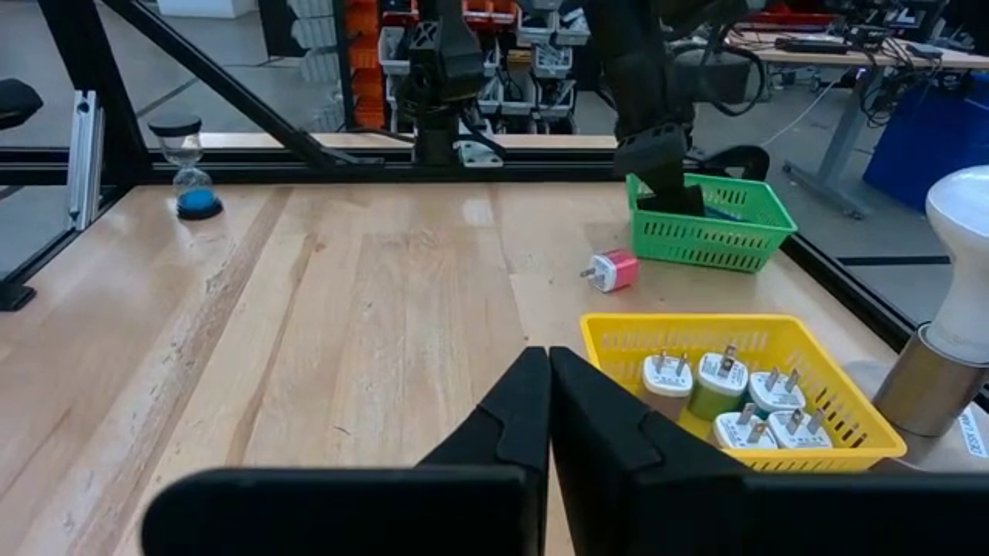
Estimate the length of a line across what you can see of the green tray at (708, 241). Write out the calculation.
Actual span ≈ 15.0 cm
Opposite edges: (633, 211), (792, 231)
Span in pixels = √((792 − 633)² + (231 − 211)²) = 160 px
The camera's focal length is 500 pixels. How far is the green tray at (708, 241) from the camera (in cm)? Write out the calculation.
Depth = focal length × actual span / span in pixels = 500 × 15.0 / 160 = 46.9 cm
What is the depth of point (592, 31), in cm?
41.6
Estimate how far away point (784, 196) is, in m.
2.791
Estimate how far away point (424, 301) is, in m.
0.430
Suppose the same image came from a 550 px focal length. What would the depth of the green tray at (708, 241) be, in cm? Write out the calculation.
Depth = focal length × actual span / span in pixels = 550 × 15.0 / 160 = 51.6 cm
